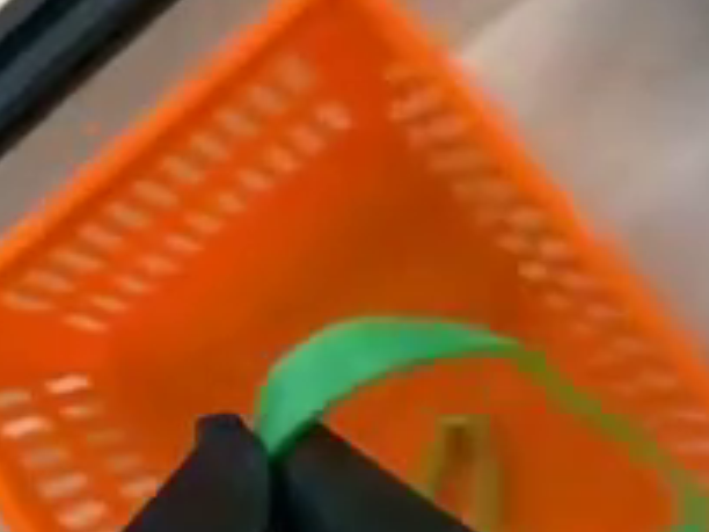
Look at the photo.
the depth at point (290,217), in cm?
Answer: 24.8 cm
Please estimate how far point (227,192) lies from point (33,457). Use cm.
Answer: 6.7 cm
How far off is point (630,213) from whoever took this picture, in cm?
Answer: 24.4 cm
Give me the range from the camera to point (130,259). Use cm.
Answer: 23.2 cm
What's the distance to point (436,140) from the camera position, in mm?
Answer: 224 mm
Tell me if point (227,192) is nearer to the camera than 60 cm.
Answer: yes
